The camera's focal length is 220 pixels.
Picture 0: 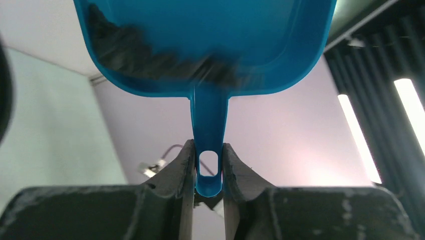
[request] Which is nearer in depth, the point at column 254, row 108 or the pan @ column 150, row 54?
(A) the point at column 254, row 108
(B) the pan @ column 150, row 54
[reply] B
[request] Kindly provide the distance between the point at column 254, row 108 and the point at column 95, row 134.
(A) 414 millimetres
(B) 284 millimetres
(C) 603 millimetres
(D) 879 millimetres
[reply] C
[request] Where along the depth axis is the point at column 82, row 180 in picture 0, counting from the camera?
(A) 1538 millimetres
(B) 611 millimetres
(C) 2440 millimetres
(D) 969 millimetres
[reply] B
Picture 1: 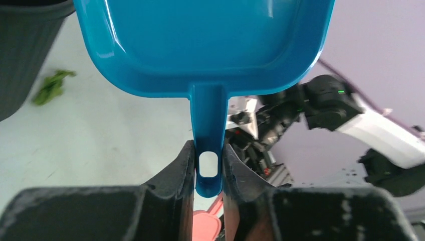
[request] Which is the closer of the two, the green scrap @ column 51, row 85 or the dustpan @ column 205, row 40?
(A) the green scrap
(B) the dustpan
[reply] B
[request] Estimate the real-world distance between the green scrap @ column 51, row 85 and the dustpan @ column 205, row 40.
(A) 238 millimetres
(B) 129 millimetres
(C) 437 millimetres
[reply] C
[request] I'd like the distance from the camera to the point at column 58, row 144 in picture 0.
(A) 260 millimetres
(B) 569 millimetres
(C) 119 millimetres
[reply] B
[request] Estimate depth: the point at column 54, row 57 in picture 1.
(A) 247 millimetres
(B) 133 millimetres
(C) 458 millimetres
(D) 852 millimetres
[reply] C
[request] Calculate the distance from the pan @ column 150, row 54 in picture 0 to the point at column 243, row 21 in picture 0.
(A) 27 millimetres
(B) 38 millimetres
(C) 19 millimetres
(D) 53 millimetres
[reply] D
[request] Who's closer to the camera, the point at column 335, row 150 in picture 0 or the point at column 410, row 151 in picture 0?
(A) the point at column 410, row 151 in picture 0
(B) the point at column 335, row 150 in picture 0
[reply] B
